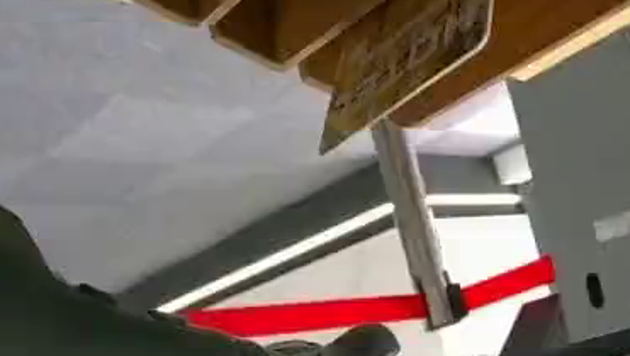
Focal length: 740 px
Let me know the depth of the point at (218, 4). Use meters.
0.19 m

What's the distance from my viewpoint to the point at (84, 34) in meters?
2.00 m

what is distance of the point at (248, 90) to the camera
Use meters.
2.47 m

